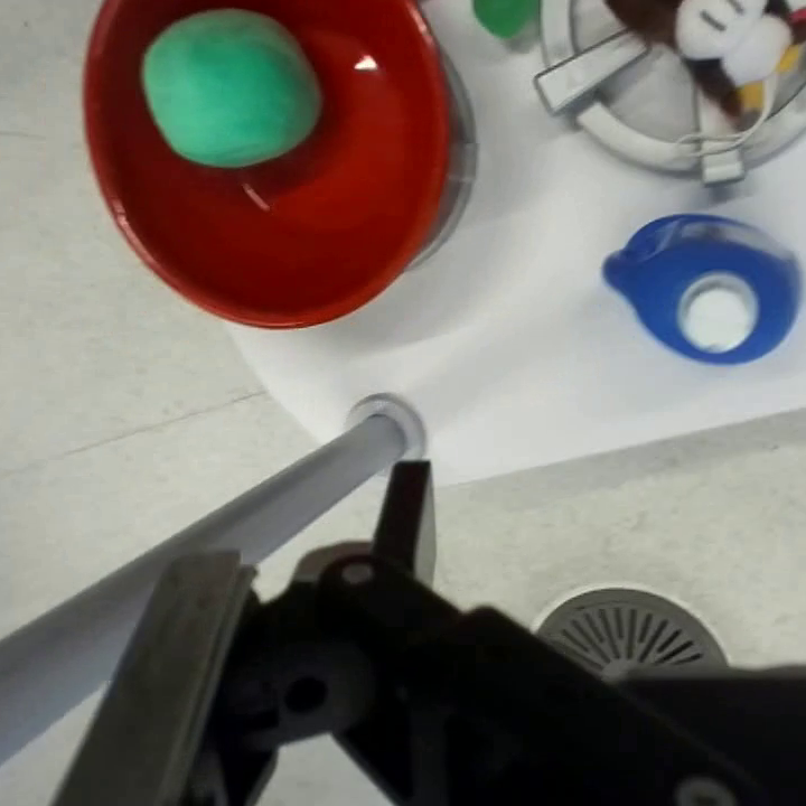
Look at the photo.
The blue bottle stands 10 cm high.
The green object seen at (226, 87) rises 9 cm from the table.
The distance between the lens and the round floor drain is 96 cm.
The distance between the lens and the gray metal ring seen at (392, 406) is 43 cm.
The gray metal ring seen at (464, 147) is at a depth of 37 cm.
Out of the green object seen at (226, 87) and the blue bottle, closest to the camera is the blue bottle.
